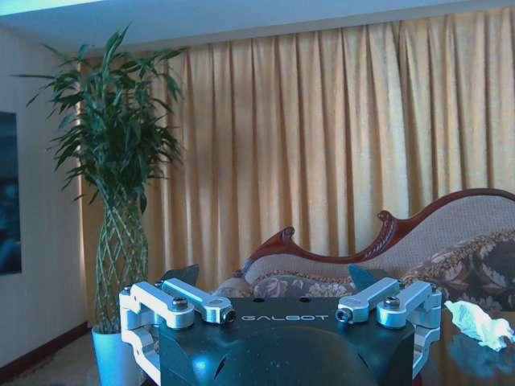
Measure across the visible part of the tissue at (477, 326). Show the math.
Actual size ≈ 5.2 cm
Opposite edges: (471, 338), (485, 312)
Size in pixels = sqrt((485 - 471)^2 + (338 - 312)^2) = 30 px
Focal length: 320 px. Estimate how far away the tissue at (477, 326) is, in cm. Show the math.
Distance from the camera = focal length * actual size / size in pixels = 320 * 5.2 / 30 = 55.5 cm
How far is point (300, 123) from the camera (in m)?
2.444
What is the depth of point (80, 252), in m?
2.678
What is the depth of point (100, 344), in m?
1.798
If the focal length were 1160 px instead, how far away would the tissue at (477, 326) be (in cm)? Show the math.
Distance from the camera = focal length * actual size / size in pixels = 1160 * 5.2 / 30 = 201.1 cm
